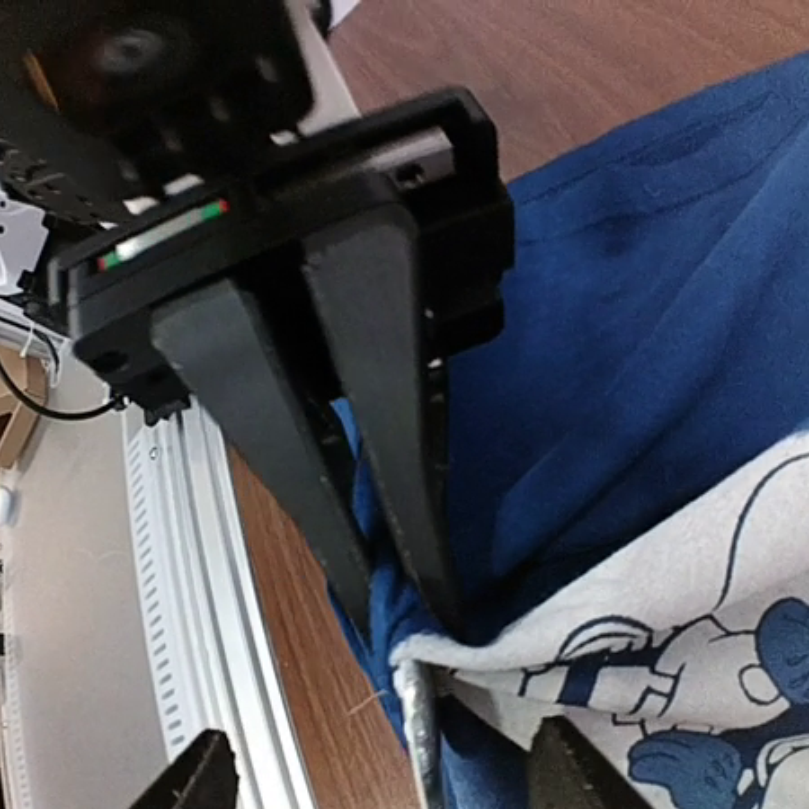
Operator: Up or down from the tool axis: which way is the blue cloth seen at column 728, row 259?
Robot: Up.
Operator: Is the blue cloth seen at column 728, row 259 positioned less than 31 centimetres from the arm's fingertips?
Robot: Yes.
